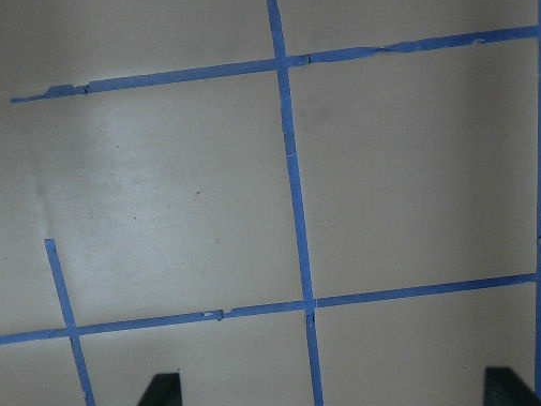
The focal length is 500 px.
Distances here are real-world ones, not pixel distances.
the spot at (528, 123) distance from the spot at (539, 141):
2.2 cm
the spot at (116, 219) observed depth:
49.8 cm
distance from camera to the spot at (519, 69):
45.0 cm
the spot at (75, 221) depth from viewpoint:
49.8 cm
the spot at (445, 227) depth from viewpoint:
49.4 cm
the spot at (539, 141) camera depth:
46.8 cm
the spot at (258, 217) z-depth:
49.5 cm
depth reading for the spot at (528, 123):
46.4 cm
